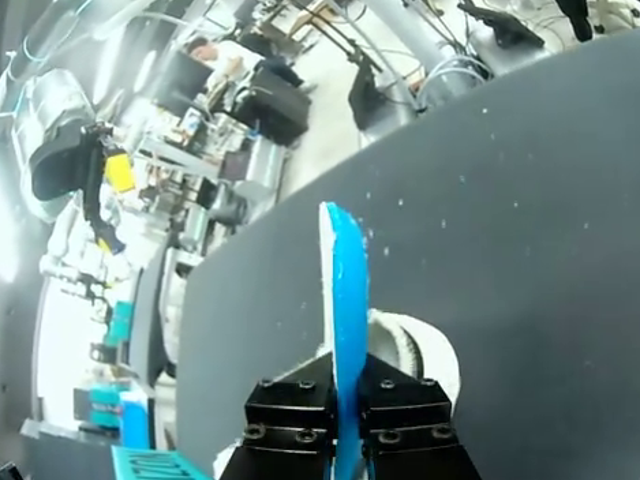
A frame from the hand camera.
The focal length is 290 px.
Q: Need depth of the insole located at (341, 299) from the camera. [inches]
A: Roughly 3.3 inches from the viewpoint.
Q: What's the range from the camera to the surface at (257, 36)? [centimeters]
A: 290.7 centimeters from the camera.
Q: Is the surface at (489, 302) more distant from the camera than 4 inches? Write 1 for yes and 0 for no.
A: 1
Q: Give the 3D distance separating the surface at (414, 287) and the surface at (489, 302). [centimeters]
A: 5.5 centimeters or so.
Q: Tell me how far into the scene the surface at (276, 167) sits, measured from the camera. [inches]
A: The camera is 80.4 inches from the surface at (276, 167).
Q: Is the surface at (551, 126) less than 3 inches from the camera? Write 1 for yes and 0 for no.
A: 0
